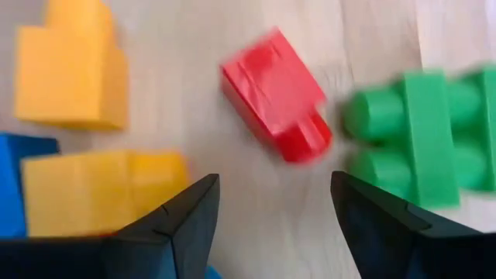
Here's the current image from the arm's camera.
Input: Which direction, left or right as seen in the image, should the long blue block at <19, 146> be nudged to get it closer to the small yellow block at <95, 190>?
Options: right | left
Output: right
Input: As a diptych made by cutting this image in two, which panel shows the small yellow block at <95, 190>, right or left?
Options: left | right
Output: left
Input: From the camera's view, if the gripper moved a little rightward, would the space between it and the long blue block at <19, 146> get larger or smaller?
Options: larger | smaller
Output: larger
